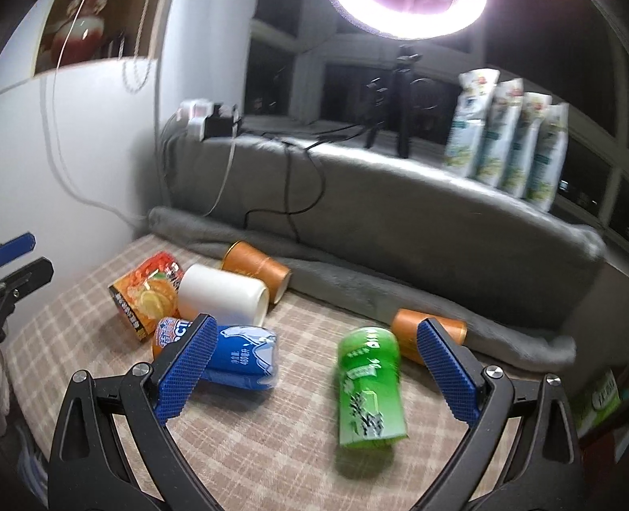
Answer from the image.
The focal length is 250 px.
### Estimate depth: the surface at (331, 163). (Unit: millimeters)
300

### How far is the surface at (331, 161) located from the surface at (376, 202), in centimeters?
7.7

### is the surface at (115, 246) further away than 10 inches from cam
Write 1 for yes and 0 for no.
1

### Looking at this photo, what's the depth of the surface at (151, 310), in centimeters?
22.7

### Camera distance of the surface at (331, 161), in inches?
11.8

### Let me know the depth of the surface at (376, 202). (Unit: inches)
11.7

